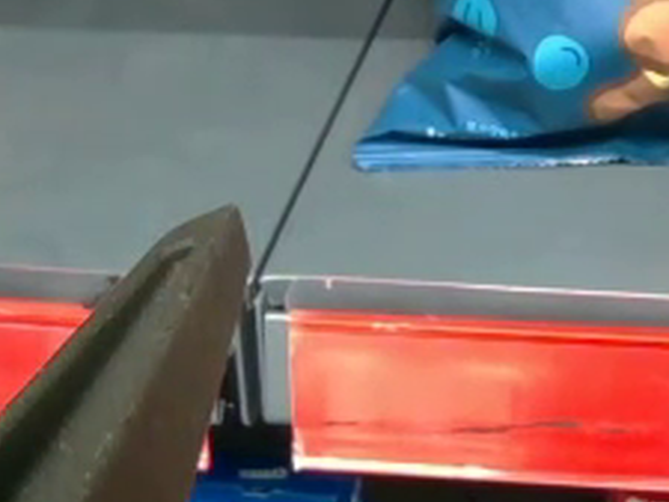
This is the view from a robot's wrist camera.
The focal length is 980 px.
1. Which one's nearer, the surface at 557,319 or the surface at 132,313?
surface at 132,313
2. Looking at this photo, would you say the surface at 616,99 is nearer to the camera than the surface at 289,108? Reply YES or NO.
YES
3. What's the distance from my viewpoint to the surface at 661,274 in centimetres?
23.2
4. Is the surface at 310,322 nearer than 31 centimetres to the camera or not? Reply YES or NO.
YES
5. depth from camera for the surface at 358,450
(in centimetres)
24.9
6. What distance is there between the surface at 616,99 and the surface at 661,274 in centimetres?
5.1
